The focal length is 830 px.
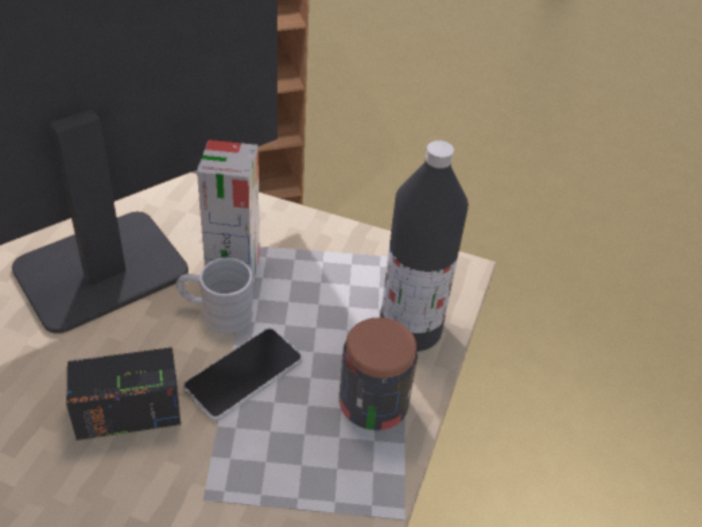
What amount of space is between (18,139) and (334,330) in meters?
0.483

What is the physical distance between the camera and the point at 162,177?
3.793 ft

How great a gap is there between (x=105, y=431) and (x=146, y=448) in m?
0.053

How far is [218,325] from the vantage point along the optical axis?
1.121 meters

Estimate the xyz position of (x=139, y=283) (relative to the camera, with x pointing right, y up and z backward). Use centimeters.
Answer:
(-30.3, -2.9, -117.4)

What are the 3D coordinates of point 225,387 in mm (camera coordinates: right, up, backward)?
(-160, -158, -1060)

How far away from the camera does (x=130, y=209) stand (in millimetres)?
1297

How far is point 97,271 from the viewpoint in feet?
3.792

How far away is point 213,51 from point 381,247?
396 millimetres

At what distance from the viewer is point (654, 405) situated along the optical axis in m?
2.147

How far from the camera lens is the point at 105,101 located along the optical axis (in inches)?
40.13

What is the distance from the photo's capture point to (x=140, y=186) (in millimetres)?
1142

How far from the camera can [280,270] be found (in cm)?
122.2

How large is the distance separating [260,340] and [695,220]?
1.970 meters
